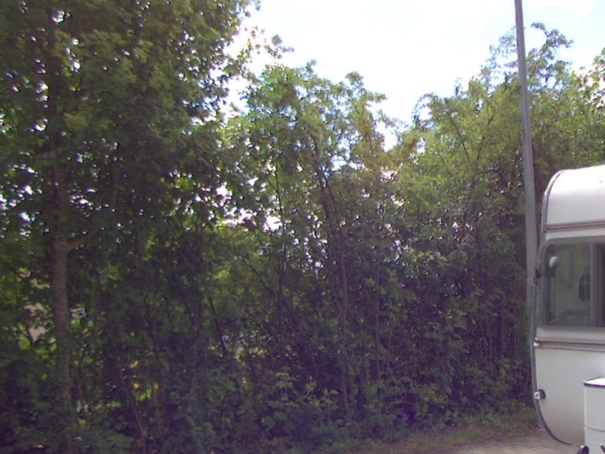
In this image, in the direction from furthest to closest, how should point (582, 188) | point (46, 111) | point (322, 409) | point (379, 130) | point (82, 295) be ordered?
point (379, 130)
point (322, 409)
point (82, 295)
point (46, 111)
point (582, 188)

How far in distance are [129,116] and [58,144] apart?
2.34ft

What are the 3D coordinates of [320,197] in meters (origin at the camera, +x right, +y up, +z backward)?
(0.21, 0.29, -7.96)

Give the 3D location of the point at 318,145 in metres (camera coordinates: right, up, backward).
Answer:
(0.18, 0.78, -7.88)

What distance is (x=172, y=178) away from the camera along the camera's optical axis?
7.32 m

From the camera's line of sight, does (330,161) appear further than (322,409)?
Yes

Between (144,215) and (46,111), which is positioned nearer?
(46,111)

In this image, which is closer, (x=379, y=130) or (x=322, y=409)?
(x=322, y=409)

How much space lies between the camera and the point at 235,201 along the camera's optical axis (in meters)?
7.27

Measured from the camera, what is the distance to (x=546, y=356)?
5285 mm

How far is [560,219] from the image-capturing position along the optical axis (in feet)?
17.5

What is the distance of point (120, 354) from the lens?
821cm

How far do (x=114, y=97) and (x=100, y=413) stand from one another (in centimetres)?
253

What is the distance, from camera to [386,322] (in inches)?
321

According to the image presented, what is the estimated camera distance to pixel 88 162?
7088 millimetres

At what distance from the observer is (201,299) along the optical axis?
8.22 meters

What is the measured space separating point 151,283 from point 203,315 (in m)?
0.93

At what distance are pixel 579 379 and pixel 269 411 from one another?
434 cm

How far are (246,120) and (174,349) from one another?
2.37m

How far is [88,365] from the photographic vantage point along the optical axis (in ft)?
24.5

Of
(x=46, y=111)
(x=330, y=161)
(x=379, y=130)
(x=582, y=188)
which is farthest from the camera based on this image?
(x=379, y=130)

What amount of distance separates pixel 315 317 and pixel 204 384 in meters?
1.86

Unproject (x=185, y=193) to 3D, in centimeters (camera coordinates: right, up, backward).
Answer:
(-113, 31, -773)
